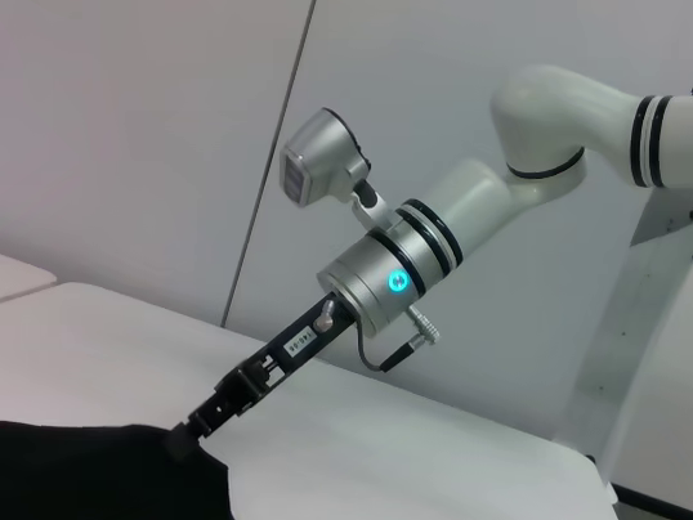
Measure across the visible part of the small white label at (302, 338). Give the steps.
Actual span ≈ 2.2 cm
Endpoints: (287, 352), (312, 330)
Span in the image = sqrt((312 - 287)^2 + (352 - 330)^2) = 33 px
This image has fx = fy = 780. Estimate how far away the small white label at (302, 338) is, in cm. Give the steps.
Distance from the camera = focal length * actual span / span in the image = 780 * 2.2 / 33 = 52.0 cm
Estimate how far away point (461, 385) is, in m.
0.845
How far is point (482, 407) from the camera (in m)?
0.846
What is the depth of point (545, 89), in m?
0.520
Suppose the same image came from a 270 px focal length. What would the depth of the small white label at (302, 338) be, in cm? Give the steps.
Distance from the camera = focal length * actual span / span in the image = 270 * 2.2 / 33 = 18.0 cm
